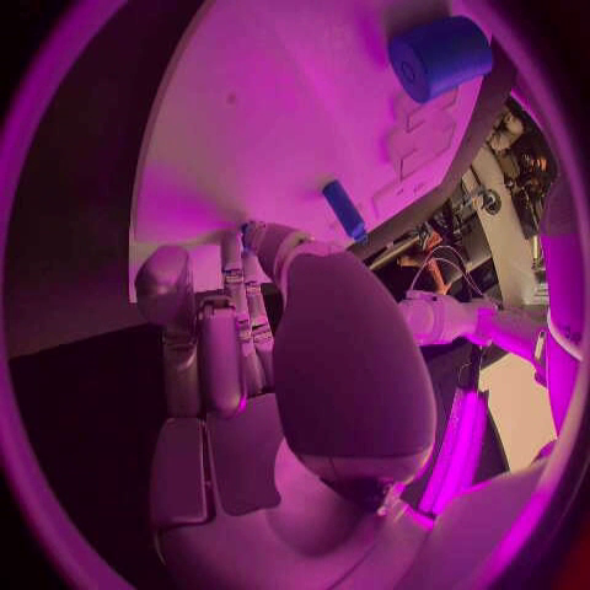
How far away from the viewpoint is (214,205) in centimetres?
10.2

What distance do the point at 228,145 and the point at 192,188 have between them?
0.100 ft

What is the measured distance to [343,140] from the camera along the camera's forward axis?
0.099m

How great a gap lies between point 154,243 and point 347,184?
0.585ft

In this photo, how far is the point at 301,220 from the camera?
0.580 ft

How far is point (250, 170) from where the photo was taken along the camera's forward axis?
92mm

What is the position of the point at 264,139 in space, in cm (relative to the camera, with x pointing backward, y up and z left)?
(-7.8, 7.0, 1.5)

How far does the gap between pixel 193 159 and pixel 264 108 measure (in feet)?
0.137

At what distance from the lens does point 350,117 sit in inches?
3.24

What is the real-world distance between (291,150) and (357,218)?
6.2 centimetres

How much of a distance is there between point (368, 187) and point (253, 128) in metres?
0.153

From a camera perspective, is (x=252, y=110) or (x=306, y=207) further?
(x=306, y=207)

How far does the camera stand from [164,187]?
2.70 inches

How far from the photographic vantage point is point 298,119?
0.244ft

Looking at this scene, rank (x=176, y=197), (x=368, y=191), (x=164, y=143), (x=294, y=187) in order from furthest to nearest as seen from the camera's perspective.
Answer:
(x=368, y=191) > (x=294, y=187) > (x=176, y=197) > (x=164, y=143)

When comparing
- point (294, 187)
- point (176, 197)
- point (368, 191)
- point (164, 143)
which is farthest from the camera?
point (368, 191)

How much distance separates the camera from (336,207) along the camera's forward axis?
123 mm

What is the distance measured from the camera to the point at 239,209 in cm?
11.9

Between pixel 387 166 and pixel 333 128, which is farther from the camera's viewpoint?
pixel 387 166

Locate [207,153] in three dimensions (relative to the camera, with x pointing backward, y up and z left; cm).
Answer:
(-6.8, 5.9, 4.4)

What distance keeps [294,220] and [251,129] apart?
104 mm

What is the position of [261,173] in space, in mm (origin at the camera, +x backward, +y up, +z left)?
(-99, 64, 20)

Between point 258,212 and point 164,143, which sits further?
point 258,212
